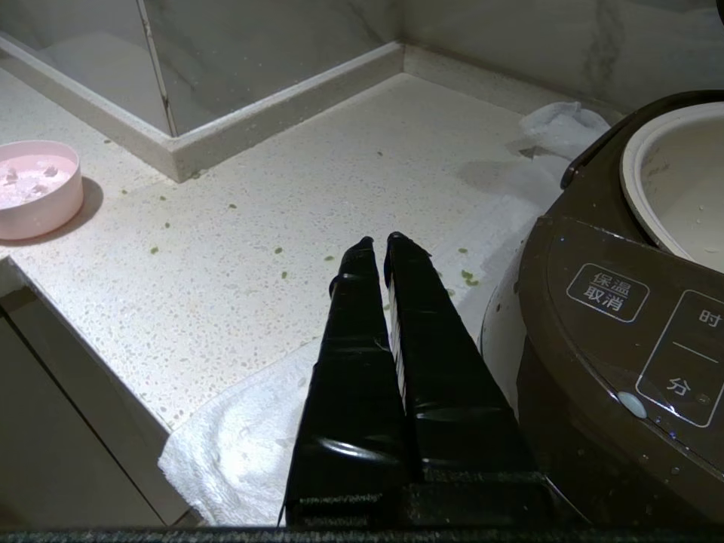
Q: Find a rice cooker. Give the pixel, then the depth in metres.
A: (657, 339), 0.145m
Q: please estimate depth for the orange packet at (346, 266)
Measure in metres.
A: not in the image
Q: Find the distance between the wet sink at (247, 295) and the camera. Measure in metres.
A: no wet sink visible
